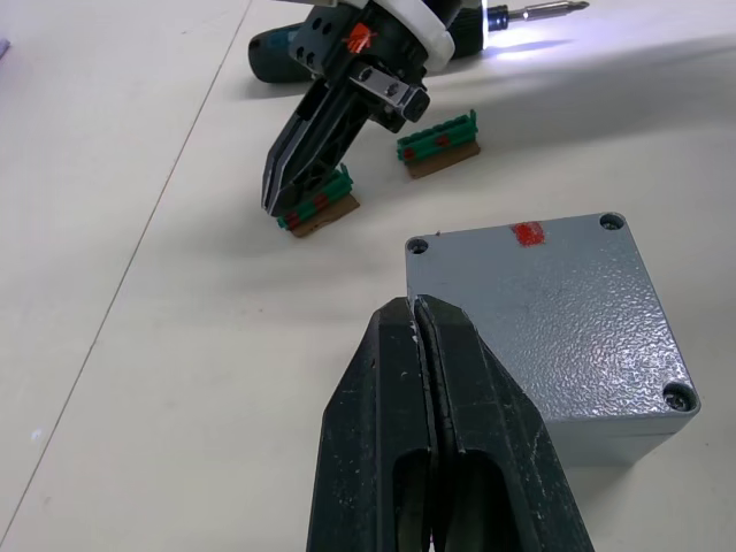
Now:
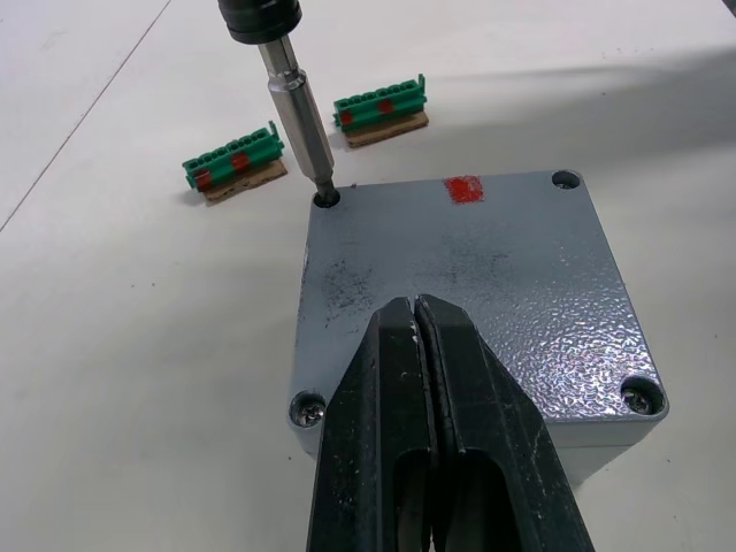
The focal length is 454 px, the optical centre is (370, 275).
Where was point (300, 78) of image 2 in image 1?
moved
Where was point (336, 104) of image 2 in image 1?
[399, 142]
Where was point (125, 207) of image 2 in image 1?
[226, 244]
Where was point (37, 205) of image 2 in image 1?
[153, 246]
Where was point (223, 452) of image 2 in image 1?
hidden
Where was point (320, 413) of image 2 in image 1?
hidden
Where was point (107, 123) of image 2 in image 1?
[199, 168]
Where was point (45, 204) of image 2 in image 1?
[159, 244]
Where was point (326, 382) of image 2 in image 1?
hidden
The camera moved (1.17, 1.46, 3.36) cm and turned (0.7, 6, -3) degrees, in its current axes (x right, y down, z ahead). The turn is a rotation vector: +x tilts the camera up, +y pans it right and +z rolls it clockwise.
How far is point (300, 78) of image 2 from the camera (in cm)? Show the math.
In image 1: it moved, so can't triangulate
Depth ≈ 10.4 cm
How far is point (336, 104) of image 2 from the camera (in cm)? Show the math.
In image 1: (399, 142)
Lens distortion: small
With the camera's turn undone = (399, 142) rotated by (-0.7, -6, 3) degrees = (358, 149)
Shift in y = 149 − 104 = 45 px
Pixels from centre = 149 − 275 = -126 px
Depth = (focal length × move down − pixels from centre × move ahead) / shift = (454 × 1.46 − (-126) × 3.36) / 45 = (662.84 − (-423.36)) / 45 = 1086.2 / 45 = 24.1 cm
